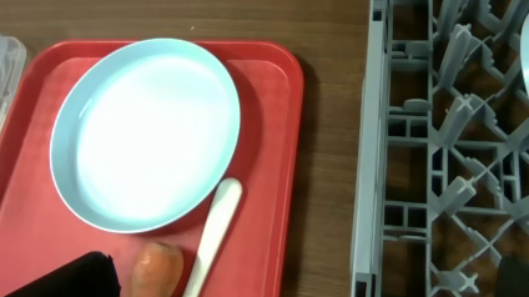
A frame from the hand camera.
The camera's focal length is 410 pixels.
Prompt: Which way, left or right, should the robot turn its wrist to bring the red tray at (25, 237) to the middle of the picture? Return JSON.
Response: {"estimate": "left"}

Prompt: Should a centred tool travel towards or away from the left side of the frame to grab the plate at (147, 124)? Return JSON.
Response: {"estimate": "towards"}

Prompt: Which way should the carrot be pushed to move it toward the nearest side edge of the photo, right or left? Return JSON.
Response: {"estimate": "left"}

